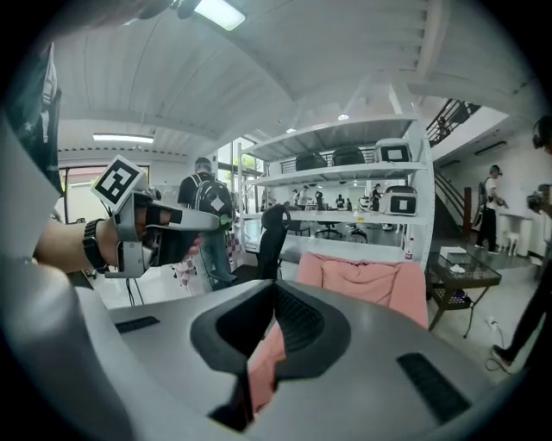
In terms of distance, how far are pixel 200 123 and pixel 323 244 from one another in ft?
10.866

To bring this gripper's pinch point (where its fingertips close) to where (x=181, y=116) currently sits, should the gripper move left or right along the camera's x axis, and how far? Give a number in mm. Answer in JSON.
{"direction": "left", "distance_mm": 1849}

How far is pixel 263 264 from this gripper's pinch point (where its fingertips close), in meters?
0.814

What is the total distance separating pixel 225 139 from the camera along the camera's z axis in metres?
2.762

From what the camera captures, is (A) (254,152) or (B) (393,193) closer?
(B) (393,193)

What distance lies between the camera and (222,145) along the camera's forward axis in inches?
117.58

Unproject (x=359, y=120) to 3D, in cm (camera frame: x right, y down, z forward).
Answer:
(68.8, -80.4, 82.8)

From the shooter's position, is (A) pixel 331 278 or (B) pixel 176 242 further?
(A) pixel 331 278

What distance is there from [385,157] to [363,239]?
115.6 cm

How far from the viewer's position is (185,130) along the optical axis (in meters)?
2.145

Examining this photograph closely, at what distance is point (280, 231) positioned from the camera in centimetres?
98.9

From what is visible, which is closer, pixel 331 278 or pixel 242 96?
pixel 331 278

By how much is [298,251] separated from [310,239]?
467 mm

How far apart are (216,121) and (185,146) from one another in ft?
5.929

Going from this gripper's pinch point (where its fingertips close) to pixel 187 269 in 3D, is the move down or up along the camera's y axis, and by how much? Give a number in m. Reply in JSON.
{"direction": "down", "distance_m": 0.543}

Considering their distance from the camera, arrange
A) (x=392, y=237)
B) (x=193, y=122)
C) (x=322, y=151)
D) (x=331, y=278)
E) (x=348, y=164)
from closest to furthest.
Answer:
(x=331, y=278), (x=348, y=164), (x=322, y=151), (x=193, y=122), (x=392, y=237)

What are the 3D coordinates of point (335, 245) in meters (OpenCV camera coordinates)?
(0.750, 0.364, 1.542)

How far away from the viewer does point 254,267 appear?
1.447 meters

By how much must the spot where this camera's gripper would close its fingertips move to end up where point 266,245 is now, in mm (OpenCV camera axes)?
(-64, 139, 746)

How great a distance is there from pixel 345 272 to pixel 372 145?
1.548m

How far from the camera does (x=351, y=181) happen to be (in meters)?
1.441

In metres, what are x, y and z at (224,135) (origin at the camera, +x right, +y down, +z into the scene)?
(-1.241, -1.933, 2.695)

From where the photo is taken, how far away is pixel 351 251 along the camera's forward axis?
130.1 cm

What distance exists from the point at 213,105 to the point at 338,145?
2187 millimetres

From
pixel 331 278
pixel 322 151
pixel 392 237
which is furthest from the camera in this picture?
pixel 392 237

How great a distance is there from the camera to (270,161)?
206.6cm

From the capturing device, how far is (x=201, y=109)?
1.787m
